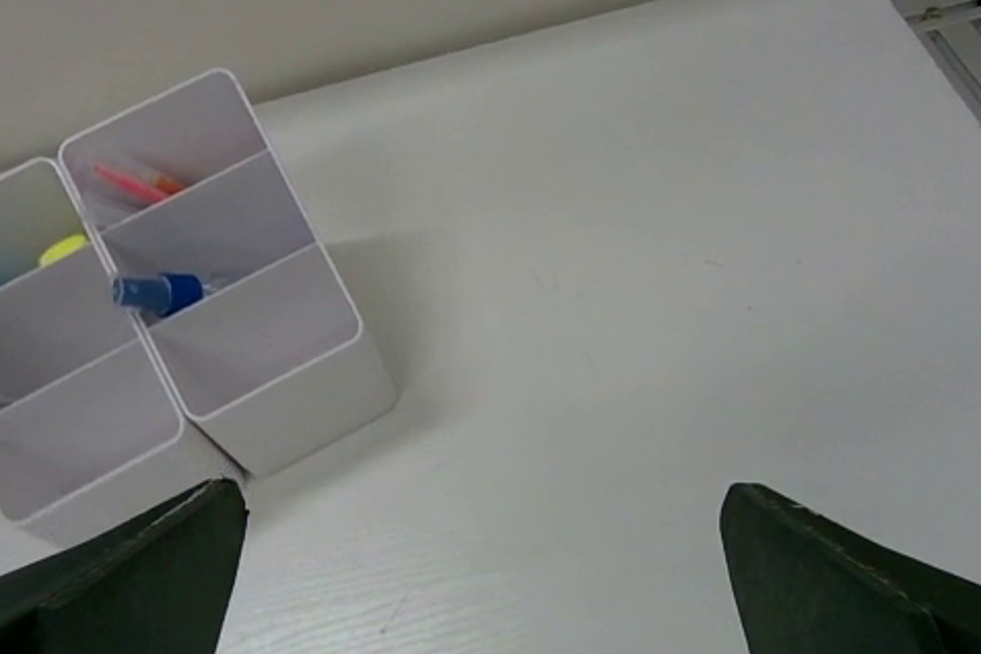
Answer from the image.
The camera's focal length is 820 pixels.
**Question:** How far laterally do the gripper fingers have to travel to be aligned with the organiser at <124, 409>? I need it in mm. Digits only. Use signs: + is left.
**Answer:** +179

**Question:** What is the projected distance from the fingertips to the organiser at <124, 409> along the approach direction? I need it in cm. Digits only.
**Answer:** 17.6

